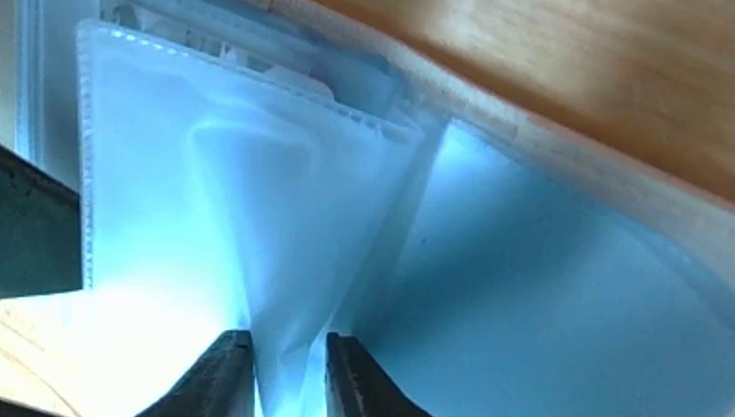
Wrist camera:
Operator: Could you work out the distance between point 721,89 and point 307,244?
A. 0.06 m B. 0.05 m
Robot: A
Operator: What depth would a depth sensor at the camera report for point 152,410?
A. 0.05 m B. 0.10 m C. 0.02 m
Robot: B
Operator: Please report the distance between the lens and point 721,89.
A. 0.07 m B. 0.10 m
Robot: B
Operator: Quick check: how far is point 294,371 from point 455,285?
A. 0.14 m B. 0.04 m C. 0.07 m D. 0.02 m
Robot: B
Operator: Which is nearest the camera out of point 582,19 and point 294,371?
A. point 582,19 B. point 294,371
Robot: A
